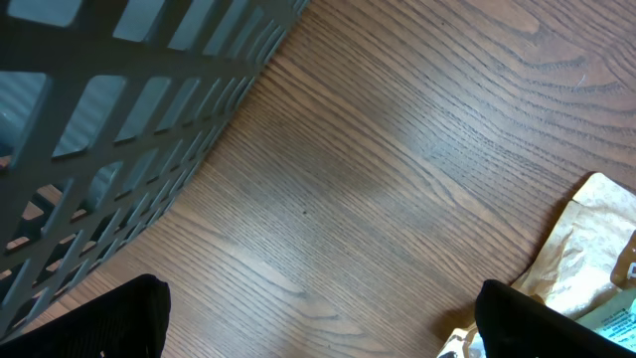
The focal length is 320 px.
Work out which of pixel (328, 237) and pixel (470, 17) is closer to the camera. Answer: Going with pixel (470, 17).
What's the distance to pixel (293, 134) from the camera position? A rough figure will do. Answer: Somewhere near 270 millimetres.
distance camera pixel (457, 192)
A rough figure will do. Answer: 262 millimetres, roughly.
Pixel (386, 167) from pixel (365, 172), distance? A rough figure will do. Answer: roughly 17 millimetres
